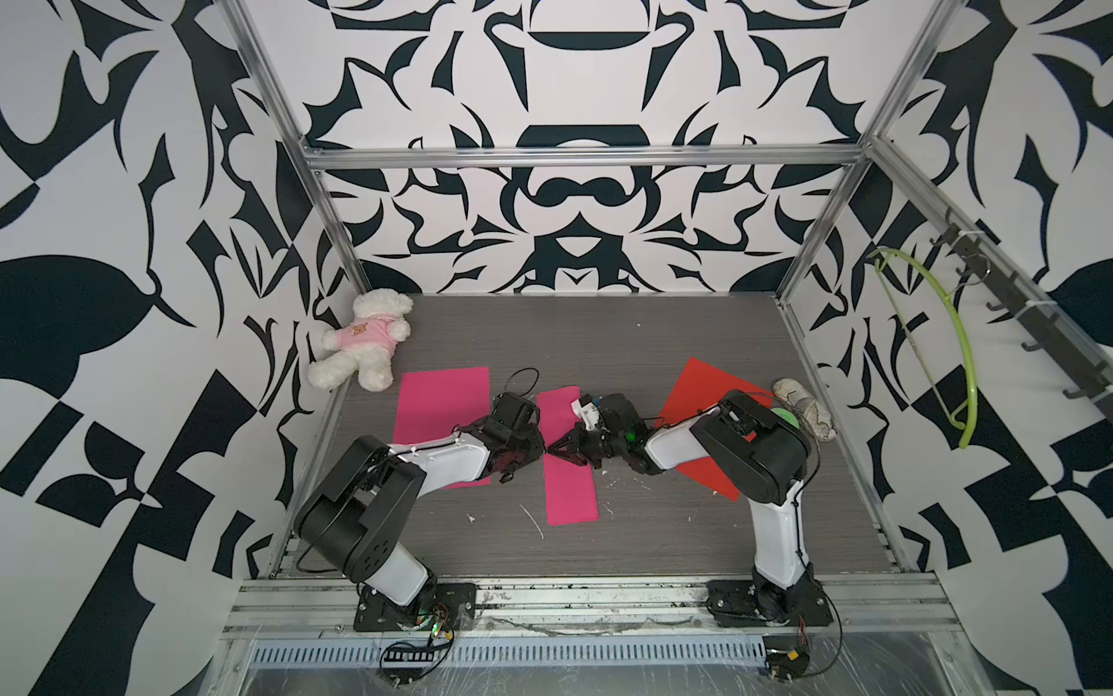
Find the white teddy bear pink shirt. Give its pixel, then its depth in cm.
(366, 348), 101.5 cm
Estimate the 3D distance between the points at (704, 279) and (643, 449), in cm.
66.8
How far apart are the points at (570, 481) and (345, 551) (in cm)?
51.6
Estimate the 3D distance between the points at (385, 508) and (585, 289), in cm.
90.1
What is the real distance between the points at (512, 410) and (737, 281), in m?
0.822
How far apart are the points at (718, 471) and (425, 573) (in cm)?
44.5
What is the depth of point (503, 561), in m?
0.817
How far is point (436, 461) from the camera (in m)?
0.546
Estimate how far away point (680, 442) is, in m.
0.656
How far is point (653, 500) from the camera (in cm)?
87.8
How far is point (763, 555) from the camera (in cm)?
63.8
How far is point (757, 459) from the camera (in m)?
0.536
